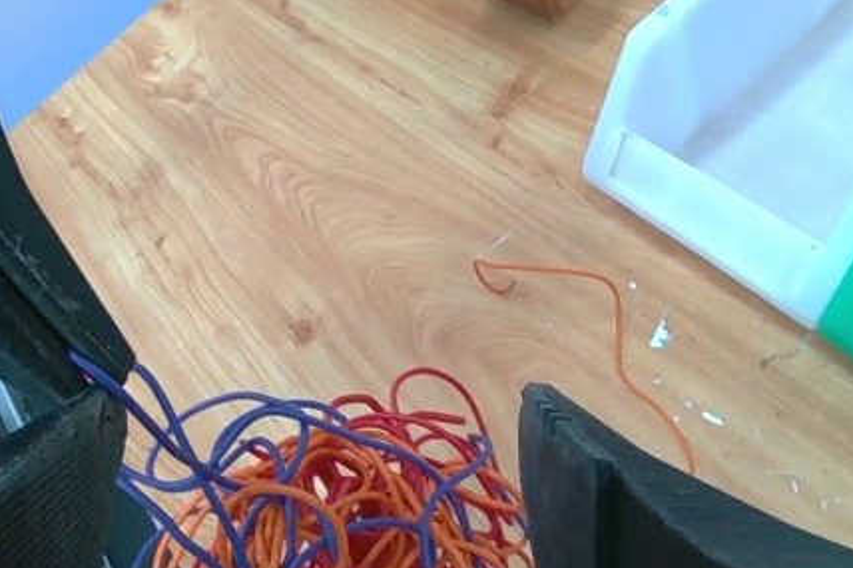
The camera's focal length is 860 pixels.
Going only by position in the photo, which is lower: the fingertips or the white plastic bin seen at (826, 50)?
The fingertips
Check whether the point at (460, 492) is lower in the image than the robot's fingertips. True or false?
True
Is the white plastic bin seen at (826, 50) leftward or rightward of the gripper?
Right
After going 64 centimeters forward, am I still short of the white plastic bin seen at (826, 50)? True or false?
False
